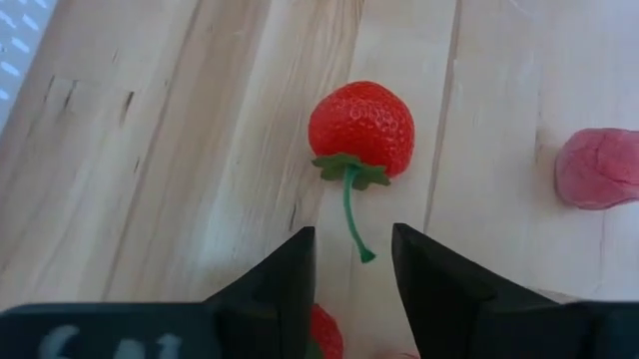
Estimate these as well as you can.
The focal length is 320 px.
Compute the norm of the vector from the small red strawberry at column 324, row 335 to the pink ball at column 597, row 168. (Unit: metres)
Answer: 0.118
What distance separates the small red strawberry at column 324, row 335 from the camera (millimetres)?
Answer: 108
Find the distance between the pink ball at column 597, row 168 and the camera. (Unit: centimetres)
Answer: 12.0
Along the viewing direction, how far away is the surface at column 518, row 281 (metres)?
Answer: 0.130
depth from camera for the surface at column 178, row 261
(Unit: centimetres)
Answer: 12.9
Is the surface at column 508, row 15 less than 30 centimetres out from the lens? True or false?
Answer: true
